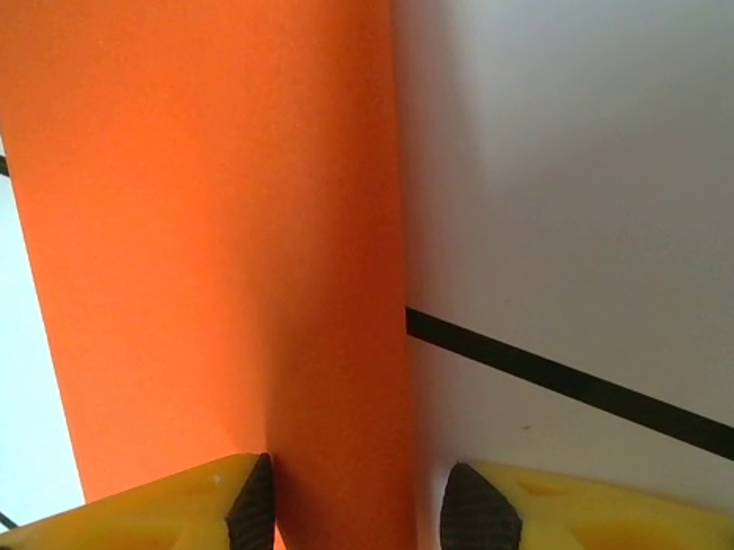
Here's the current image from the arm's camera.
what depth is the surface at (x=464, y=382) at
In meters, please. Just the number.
0.084
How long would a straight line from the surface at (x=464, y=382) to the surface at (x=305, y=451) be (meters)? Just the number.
0.027
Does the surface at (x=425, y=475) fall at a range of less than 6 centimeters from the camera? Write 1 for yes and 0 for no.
0
